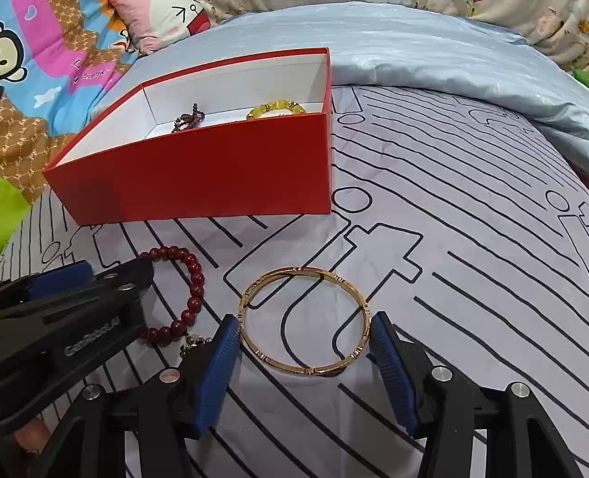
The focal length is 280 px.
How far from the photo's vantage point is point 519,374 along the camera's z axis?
3.56 inches

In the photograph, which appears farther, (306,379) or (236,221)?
(236,221)

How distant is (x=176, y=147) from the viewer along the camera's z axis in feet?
0.45

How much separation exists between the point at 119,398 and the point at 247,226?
0.12 metres

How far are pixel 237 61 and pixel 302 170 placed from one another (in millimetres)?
199

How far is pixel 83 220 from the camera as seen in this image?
19.7 cm

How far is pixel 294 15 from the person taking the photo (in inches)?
27.59

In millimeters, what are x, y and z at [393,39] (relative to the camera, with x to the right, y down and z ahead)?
(172, -362, 394)

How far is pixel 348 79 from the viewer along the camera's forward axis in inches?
11.86

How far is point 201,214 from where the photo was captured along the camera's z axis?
181mm

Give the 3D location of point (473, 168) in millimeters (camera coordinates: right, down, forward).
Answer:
(139, -57, 185)

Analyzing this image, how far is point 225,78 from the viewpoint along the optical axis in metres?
0.27

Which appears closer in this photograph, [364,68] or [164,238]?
[164,238]

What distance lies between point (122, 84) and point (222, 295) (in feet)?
1.75

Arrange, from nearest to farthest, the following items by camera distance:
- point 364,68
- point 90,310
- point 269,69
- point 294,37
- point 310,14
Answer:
1. point 90,310
2. point 269,69
3. point 364,68
4. point 294,37
5. point 310,14

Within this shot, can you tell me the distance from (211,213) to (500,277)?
0.18 metres

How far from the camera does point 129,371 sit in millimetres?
120
